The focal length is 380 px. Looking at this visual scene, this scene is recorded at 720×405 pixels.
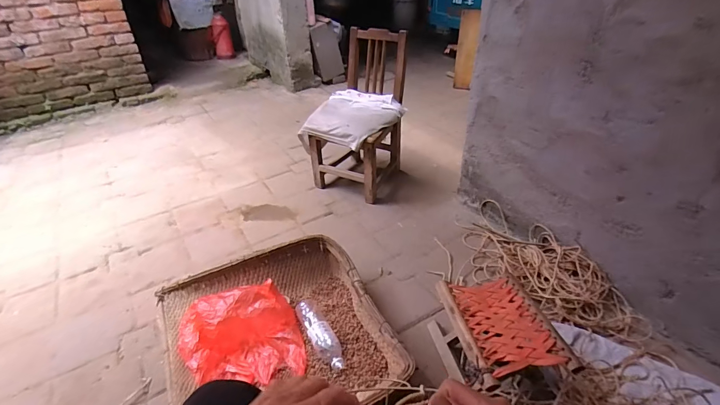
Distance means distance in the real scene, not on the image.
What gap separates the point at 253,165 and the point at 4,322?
43.92 inches

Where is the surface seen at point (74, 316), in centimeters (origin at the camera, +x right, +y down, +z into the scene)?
(-90.1, 36.2, 118.8)

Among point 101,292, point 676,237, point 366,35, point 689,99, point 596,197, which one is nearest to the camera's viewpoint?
point 689,99

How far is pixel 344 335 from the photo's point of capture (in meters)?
1.048

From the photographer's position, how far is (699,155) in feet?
2.855

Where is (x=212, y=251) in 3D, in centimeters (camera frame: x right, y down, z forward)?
(-55.8, 18.7, 142.8)

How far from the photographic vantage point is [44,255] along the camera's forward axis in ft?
4.691

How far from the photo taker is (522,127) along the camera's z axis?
1252mm

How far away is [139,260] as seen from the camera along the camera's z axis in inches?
55.01

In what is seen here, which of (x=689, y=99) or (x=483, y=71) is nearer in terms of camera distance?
(x=689, y=99)

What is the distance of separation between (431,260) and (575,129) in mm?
610

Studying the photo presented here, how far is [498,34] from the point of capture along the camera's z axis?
1183mm

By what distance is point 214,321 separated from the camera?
999 millimetres

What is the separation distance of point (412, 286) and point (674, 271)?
2.371 feet

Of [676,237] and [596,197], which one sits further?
[596,197]

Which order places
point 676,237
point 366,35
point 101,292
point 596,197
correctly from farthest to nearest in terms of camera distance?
point 366,35 → point 101,292 → point 596,197 → point 676,237

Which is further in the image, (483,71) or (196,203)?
(196,203)

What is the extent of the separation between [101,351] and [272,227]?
2.226ft

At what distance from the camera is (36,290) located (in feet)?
4.228

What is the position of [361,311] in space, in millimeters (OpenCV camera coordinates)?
(5, 310, 1070)

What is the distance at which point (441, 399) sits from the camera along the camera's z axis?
1.038 ft

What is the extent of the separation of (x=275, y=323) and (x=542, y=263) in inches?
34.82

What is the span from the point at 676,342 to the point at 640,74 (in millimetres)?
761
